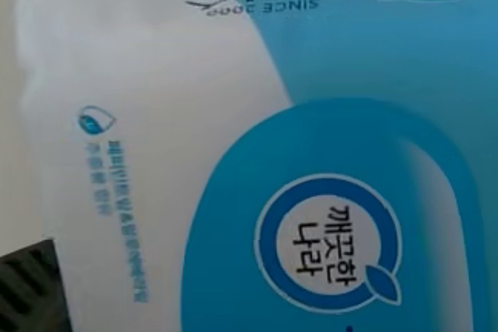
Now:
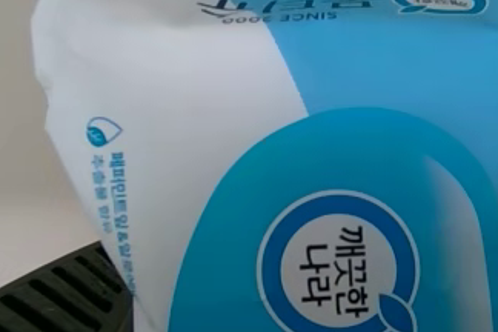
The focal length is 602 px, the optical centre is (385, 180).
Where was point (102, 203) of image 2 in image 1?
moved
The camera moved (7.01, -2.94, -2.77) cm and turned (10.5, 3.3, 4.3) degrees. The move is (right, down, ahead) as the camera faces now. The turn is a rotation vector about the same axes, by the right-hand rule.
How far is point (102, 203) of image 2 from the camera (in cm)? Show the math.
In image 1: it moved, so can't triangulate
Depth ≈ 7.7 cm
